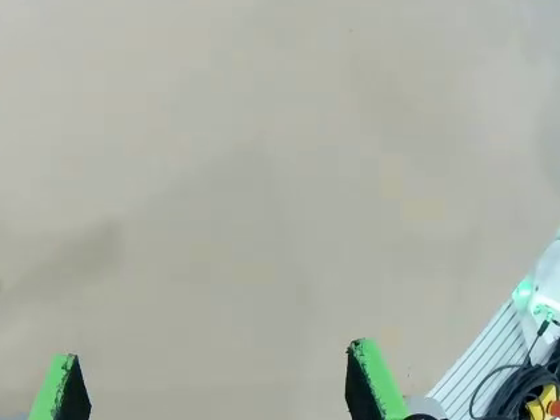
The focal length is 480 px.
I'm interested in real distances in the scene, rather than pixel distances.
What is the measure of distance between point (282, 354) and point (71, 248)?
0.689 feet

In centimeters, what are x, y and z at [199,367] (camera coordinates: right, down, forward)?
(-6.7, 13.3, 39.1)

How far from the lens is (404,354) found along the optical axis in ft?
1.65

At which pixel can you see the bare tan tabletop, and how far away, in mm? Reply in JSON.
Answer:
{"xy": [207, 167], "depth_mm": 367}

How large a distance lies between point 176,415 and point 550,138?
1.834 feet

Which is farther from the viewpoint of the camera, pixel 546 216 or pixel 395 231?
pixel 546 216

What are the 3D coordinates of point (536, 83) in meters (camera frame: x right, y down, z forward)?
(0.329, -0.161, 0.545)

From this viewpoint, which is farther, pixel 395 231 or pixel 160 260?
pixel 395 231

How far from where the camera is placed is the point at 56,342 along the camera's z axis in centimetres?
33.3

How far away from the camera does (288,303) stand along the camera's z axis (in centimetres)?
42.1

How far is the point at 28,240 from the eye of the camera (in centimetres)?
31.3

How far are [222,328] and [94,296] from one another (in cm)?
11.1

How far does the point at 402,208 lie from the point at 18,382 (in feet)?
1.24

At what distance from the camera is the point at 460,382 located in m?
0.80

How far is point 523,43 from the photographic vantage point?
52.2 centimetres

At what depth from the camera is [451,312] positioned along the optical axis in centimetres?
52.7

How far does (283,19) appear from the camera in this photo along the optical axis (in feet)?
1.23

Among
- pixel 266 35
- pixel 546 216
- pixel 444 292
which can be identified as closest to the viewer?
pixel 266 35
